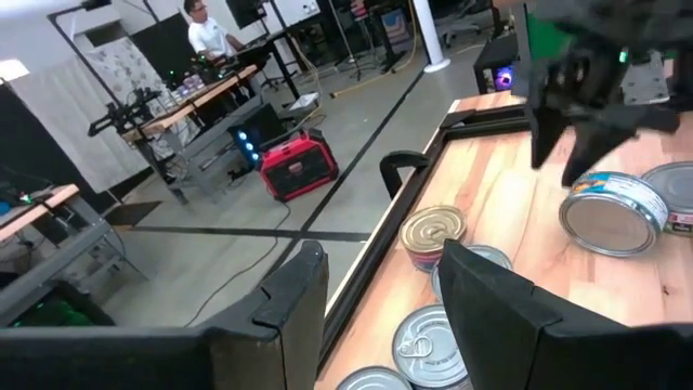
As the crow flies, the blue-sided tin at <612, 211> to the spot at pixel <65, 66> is 516 cm.
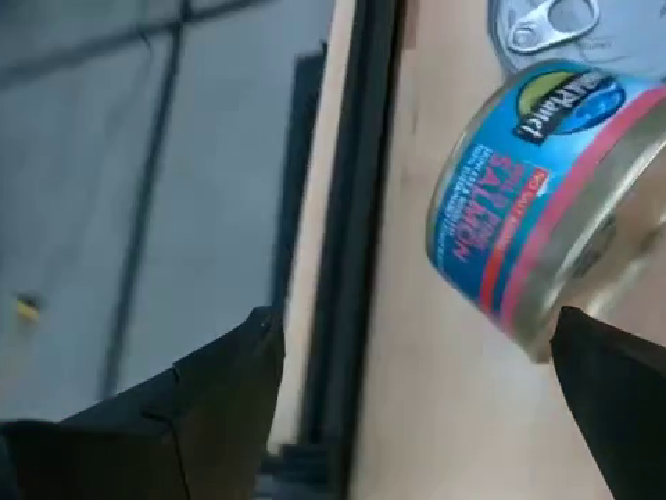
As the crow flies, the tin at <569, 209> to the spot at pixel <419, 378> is 11 cm.
